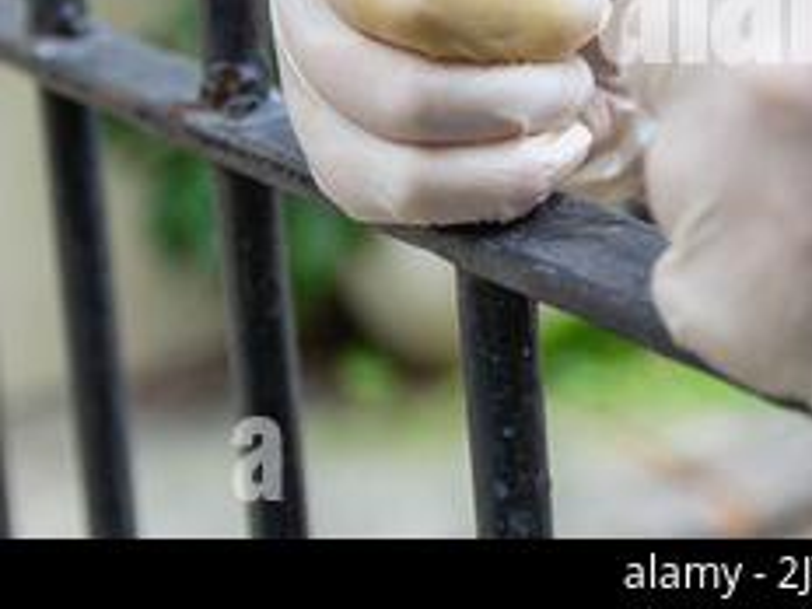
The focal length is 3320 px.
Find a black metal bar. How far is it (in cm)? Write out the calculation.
Position in the image: (505, 411)
Opposite edges: (484, 281), (519, 537)
Size in pixels = sqrt((519 - 484)**2 + (537 - 281)**2) = 258 px
True size ~ 5.3 cm
Depth = focal length * true size / size in pixels = 3320 * 5.3 / 258 = 68.2 cm
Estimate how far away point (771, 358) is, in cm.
53.4
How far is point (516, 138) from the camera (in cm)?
64.7
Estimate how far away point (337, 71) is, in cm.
64.6
